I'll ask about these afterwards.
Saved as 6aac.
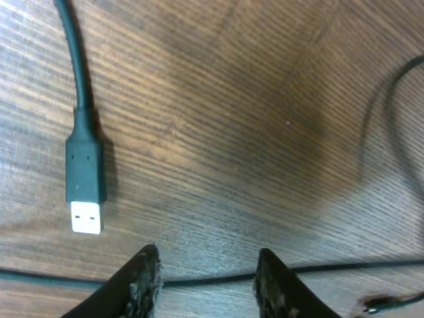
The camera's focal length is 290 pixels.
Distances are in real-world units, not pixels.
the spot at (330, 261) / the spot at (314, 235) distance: 3.1 centimeters
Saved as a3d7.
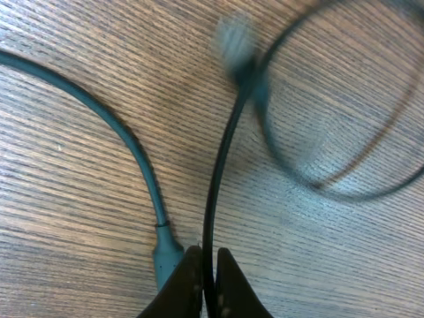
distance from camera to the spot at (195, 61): 10.8 centimeters
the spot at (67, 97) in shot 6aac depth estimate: 10.6 centimeters
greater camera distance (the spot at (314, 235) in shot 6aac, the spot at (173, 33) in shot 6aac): the spot at (314, 235) in shot 6aac
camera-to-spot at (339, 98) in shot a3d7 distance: 13.2 centimeters
